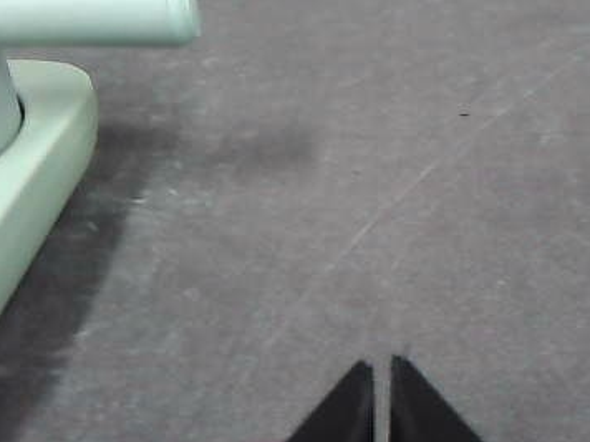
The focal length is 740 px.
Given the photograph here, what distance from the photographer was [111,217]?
38.0 cm

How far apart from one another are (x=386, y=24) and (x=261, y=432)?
39.4cm

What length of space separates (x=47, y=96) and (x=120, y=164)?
0.222ft

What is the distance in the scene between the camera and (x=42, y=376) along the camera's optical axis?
0.29 m

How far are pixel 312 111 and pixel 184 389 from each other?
226 millimetres

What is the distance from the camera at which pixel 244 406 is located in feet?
0.89

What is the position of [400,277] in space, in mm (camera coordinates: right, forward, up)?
(46, 323, -25)

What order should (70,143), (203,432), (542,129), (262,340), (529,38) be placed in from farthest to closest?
(529,38) → (542,129) → (70,143) → (262,340) → (203,432)

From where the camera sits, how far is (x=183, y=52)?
0.55 metres

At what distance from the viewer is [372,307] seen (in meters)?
0.31

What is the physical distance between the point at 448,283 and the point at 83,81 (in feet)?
0.67

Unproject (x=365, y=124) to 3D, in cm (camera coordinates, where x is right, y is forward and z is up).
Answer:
(4.2, 44.0, 5.7)

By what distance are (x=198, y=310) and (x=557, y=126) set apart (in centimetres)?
23.7

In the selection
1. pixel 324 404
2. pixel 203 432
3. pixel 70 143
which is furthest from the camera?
pixel 70 143

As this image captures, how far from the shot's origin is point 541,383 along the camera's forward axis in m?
0.27

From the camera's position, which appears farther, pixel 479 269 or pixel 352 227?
pixel 352 227

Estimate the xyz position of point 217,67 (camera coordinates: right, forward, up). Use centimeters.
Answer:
(-5.3, 52.6, 10.7)

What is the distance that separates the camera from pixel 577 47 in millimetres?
512

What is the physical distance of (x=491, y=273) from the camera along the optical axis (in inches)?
12.53

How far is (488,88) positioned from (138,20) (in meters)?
0.25

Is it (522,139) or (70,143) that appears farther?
(522,139)

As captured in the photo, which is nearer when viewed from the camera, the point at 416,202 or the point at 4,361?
the point at 4,361

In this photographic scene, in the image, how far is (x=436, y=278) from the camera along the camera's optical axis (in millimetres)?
320
